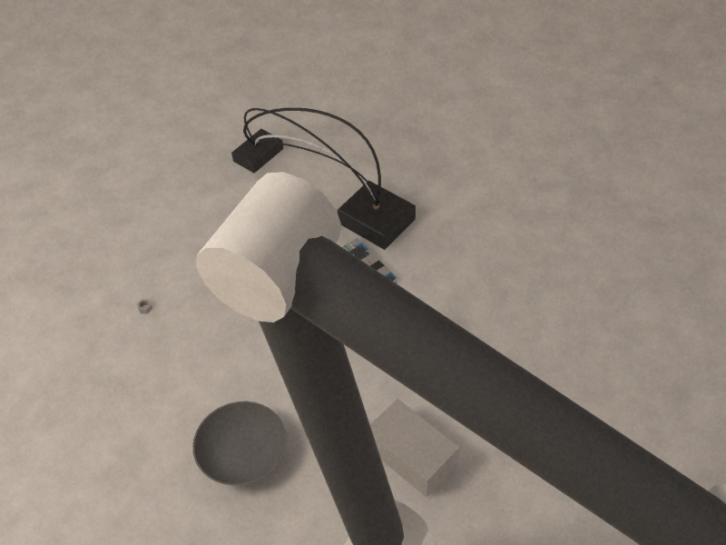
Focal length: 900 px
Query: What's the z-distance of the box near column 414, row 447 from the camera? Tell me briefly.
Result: The distance from the camera to the box near column 414, row 447 is 1.50 m.
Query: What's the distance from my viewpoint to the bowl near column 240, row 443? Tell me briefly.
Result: The depth of the bowl near column 240, row 443 is 1.58 m.
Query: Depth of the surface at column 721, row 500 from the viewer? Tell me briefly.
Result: The distance from the camera to the surface at column 721, row 500 is 0.79 m.
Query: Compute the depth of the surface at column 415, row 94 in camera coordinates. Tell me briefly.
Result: Looking through the camera, the surface at column 415, row 94 is about 2.16 m away.
